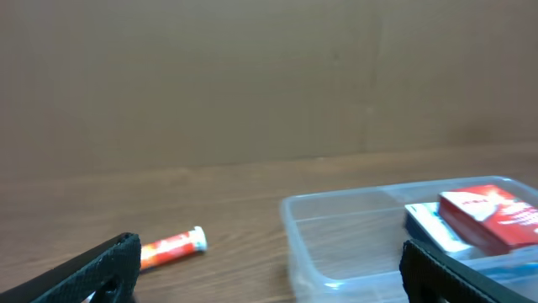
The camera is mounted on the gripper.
Prompt: In this view, are the fingertips located to the left of the red box @ (492,219)? Answer in JSON.
Response: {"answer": true}

Prompt: Which way along the left-right axis of the frame is the hand from the container @ (348,236)? Answer in JSON.
Response: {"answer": "left"}

Prompt: Would going 30 cm forward leave the gripper's fingertips short of the red box @ (492,219)? Answer in JSON.
Response: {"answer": false}

